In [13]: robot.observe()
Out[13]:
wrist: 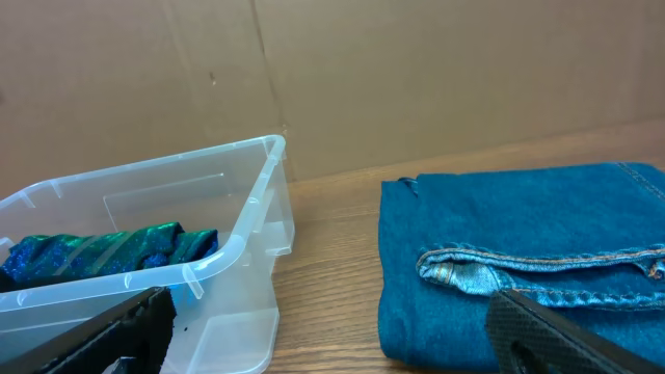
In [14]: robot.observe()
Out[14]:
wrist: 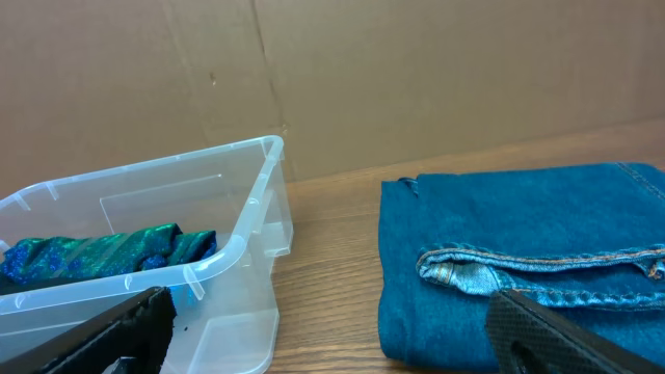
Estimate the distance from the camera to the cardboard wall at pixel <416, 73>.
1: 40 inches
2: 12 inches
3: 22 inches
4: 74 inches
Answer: 3
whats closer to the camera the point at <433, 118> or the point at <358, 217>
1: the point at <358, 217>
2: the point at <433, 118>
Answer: 1
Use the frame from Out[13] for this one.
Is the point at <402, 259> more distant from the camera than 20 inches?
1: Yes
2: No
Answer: 2
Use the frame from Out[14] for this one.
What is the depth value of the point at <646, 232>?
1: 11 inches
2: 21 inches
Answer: 1
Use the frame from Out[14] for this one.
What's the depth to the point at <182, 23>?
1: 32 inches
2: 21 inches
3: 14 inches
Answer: 2
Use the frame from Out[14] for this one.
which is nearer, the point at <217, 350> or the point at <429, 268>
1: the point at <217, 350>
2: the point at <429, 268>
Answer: 2
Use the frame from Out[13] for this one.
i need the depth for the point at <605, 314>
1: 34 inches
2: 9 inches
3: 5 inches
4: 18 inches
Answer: 2
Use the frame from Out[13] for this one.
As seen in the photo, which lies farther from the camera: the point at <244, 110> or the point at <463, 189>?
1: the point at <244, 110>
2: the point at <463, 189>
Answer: 1
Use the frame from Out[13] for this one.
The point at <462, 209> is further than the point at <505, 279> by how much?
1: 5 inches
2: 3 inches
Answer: 2
